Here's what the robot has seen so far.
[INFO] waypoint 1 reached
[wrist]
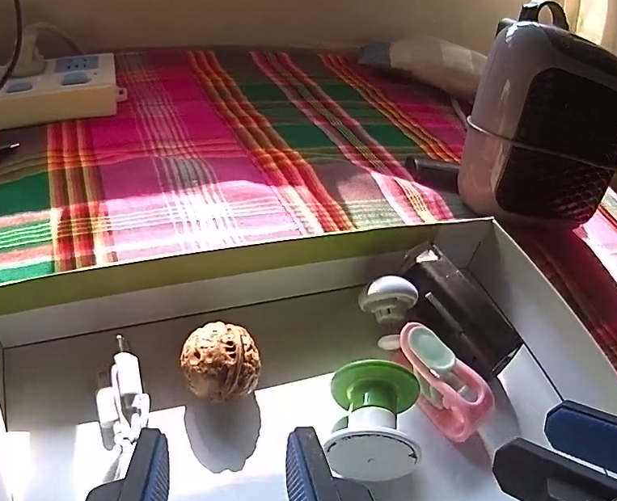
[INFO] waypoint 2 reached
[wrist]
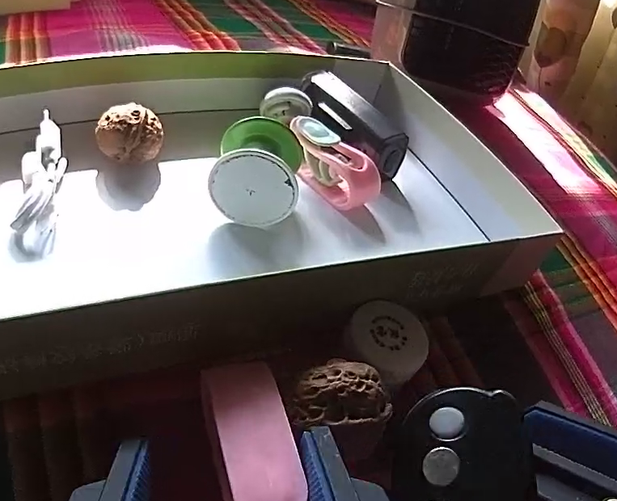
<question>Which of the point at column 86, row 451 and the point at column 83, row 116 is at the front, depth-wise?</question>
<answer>The point at column 86, row 451</answer>
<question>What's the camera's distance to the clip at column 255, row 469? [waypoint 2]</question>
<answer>Roughly 10.6 cm</answer>
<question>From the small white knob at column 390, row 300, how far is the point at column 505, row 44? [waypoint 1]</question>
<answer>Roughly 17.2 cm</answer>
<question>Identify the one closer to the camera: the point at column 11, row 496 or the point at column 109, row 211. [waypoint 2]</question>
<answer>The point at column 11, row 496</answer>
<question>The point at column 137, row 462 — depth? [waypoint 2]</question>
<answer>Roughly 9.6 cm</answer>
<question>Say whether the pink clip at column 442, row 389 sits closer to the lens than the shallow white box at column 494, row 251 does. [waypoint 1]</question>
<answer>Yes</answer>
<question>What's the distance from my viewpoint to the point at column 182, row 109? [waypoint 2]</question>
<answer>Roughly 24.1 cm</answer>
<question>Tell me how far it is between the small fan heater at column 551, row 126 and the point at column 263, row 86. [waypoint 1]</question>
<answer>Roughly 24.6 cm</answer>
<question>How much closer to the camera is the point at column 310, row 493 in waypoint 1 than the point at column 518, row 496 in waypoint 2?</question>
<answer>2.6 cm</answer>
